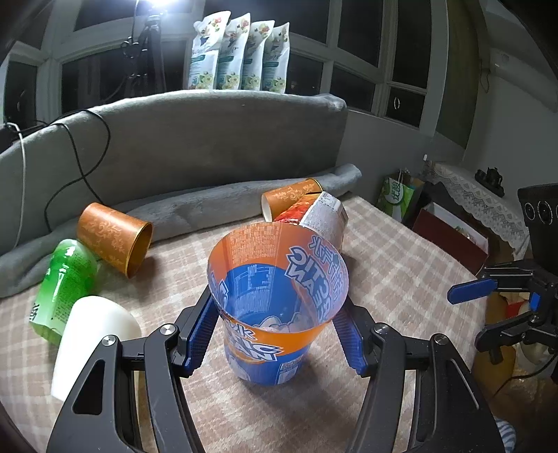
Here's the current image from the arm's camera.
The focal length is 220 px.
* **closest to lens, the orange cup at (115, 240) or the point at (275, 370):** The point at (275, 370).
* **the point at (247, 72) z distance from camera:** 418 mm.
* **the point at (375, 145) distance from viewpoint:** 540 mm.
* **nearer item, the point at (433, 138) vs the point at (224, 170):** The point at (224, 170).
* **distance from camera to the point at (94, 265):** 188 mm.
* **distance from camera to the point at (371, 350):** 68 mm.
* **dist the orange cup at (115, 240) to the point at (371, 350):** 235 mm.
